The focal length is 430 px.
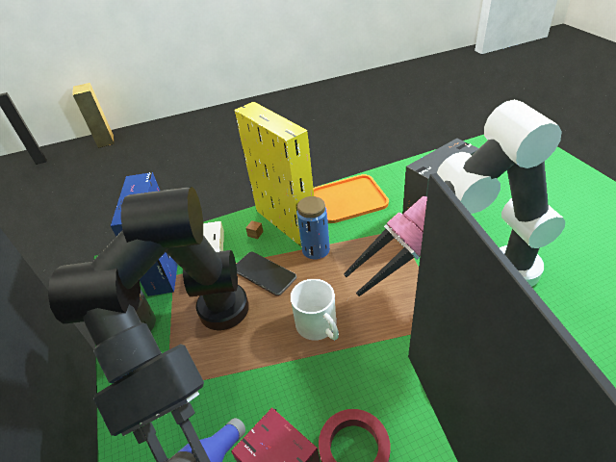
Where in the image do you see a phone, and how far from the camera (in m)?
[265,273], 0.979 m

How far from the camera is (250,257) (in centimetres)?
102.2

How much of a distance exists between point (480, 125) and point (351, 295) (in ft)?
7.038

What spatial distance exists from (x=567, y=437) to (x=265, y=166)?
0.783m

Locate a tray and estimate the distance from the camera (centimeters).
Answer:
(351, 197), 116.2 centimeters

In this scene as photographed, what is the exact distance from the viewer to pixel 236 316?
2.862 feet

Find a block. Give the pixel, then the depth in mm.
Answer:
(254, 229), 1064 mm

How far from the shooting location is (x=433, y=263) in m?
0.492

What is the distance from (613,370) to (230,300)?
2.308 ft

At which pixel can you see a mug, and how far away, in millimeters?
(315, 301), 895 millimeters

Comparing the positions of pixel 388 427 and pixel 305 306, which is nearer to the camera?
pixel 388 427

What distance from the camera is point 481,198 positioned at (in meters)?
0.741

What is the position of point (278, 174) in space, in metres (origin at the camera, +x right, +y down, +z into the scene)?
(-0.064, -0.123, 0.947)

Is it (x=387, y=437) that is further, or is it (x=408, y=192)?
(x=408, y=192)

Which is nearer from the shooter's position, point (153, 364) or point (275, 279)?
point (153, 364)

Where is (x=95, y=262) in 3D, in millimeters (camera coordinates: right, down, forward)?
(-283, 42, 578)

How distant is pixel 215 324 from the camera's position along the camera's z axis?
2.851ft

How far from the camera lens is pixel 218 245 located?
1021 millimetres

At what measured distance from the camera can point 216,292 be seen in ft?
2.706

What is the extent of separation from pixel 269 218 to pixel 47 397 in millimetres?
630

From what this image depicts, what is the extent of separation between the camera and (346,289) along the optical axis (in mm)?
936
